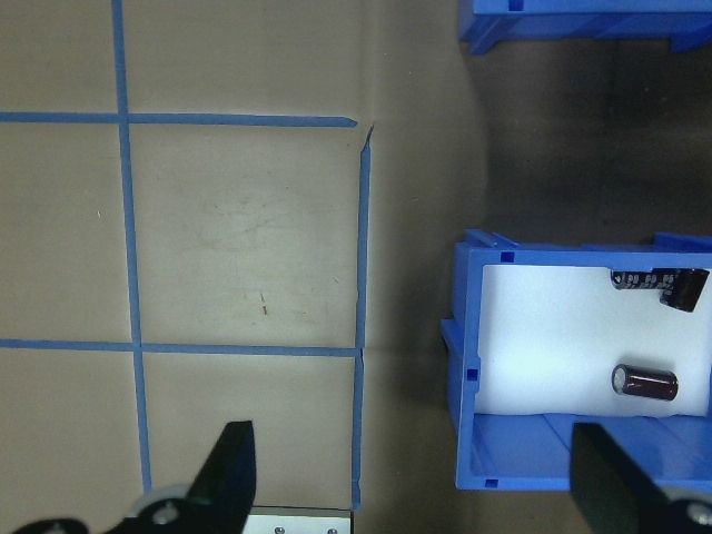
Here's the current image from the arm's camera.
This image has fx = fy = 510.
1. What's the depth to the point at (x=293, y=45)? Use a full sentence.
The range from the camera to the point at (x=293, y=45) is 49.5 cm.
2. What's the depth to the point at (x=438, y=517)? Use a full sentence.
The range from the camera to the point at (x=438, y=517) is 58.5 cm.
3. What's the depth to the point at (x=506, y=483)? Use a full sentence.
The range from the camera to the point at (x=506, y=483) is 42.3 cm.
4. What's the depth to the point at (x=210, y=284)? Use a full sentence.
The range from the camera to the point at (x=210, y=284) is 54.0 cm.
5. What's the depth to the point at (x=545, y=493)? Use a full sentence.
The range from the camera to the point at (x=545, y=493) is 57.6 cm.
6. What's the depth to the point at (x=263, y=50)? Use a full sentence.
The range from the camera to the point at (x=263, y=50) is 49.7 cm.
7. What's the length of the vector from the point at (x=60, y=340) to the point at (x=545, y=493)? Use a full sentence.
The point at (x=60, y=340) and the point at (x=545, y=493) are 56.0 cm apart.
